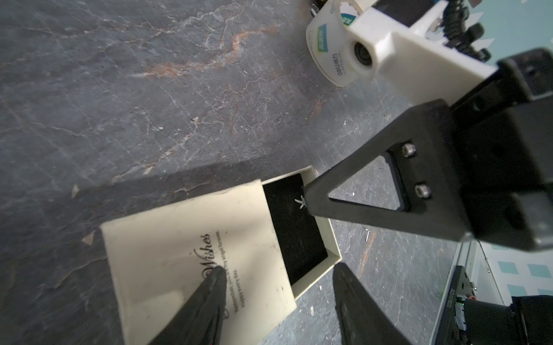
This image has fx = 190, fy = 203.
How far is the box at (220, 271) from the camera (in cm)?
11.6
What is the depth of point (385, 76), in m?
0.144
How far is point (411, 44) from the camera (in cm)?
11.8
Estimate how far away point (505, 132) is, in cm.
7.5
